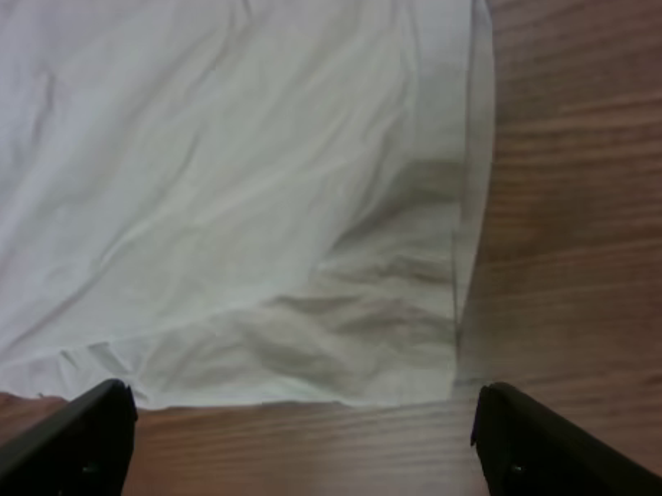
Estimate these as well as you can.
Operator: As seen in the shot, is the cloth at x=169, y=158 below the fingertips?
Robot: nope
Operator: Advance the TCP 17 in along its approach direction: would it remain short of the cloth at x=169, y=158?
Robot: nope
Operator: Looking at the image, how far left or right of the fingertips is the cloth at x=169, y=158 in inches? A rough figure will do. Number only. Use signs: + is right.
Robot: -4
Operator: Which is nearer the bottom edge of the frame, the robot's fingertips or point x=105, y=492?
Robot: point x=105, y=492
